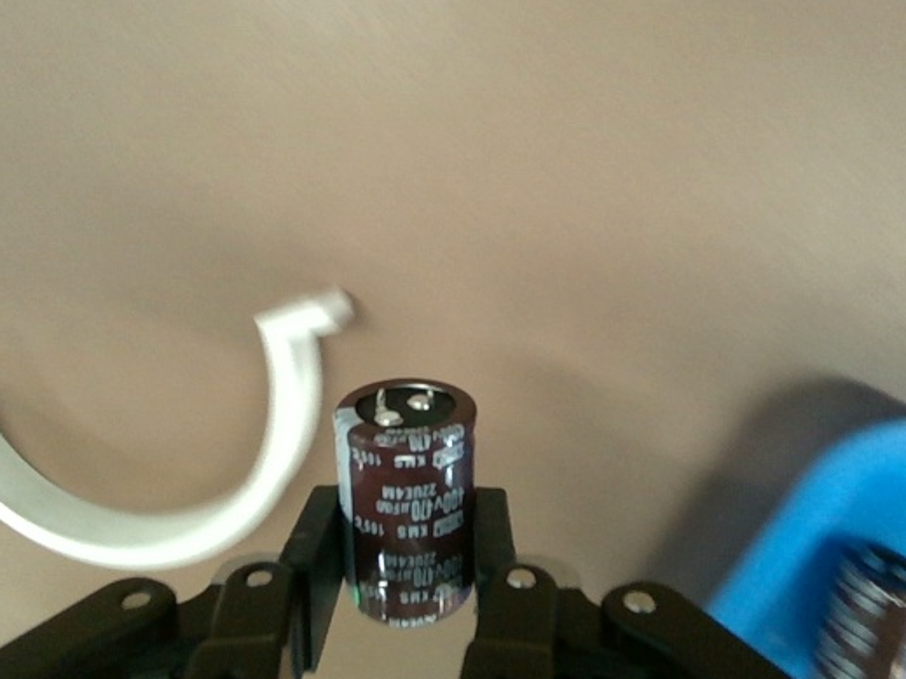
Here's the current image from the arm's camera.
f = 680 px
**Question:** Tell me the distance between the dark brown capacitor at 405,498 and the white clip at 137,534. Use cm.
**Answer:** 20.5

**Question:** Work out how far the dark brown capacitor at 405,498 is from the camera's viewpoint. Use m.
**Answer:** 0.139

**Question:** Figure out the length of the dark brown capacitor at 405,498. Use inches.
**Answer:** 2.1

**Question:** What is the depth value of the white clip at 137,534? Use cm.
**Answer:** 28.9

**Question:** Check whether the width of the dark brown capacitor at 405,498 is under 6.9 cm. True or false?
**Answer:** true

